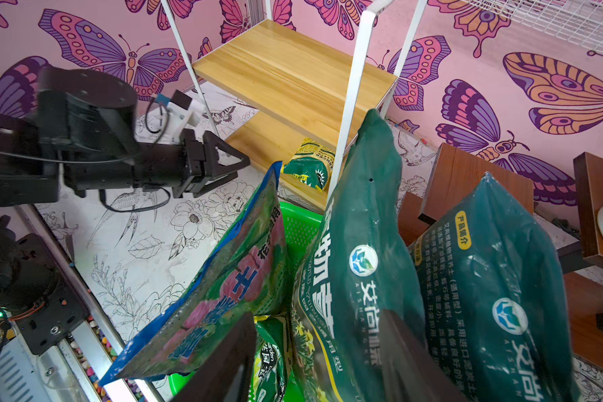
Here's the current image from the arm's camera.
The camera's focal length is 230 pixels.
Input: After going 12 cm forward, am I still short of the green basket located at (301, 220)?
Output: Yes.
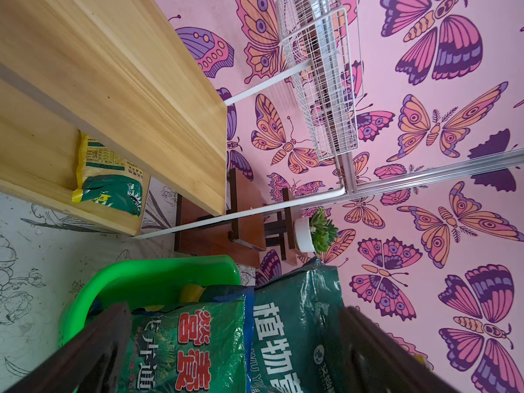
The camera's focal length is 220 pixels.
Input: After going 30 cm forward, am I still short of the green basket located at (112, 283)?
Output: No.
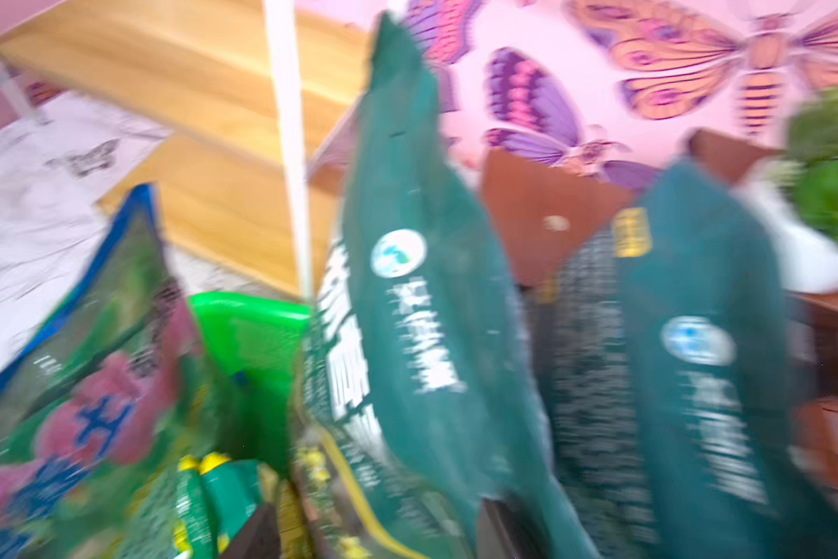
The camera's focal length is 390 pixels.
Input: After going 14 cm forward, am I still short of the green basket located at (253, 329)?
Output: Yes.
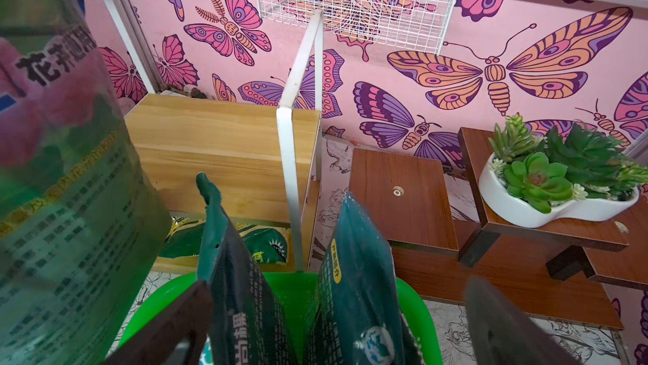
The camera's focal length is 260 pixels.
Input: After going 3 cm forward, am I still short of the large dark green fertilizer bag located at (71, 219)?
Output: Yes.
